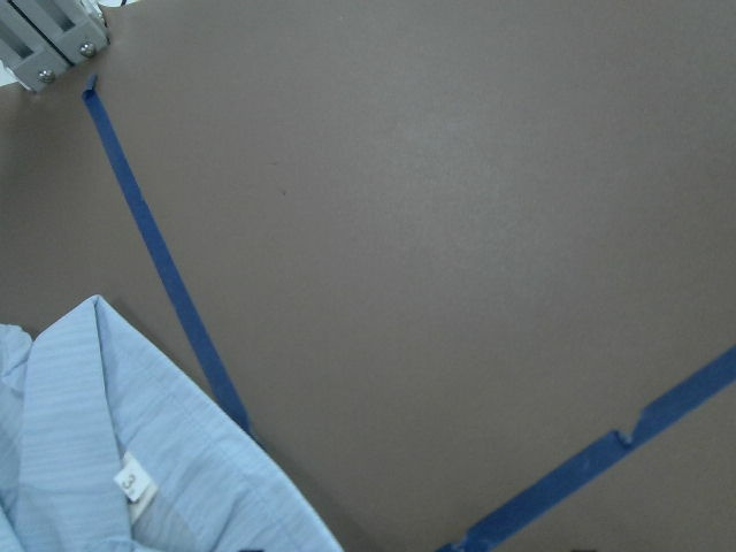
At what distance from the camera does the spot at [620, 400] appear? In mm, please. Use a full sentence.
The distance from the camera to the spot at [620, 400] is 204mm.
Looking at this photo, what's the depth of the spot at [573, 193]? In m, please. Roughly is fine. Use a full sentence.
The distance from the camera to the spot at [573, 193] is 0.24m.
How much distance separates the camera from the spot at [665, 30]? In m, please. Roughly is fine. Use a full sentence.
The spot at [665, 30] lies at roughly 0.27m from the camera.
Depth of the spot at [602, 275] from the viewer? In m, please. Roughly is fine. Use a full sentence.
Looking through the camera, the spot at [602, 275] is about 0.23m away.
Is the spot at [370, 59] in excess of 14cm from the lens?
yes
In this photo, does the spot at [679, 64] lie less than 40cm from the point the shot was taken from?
yes
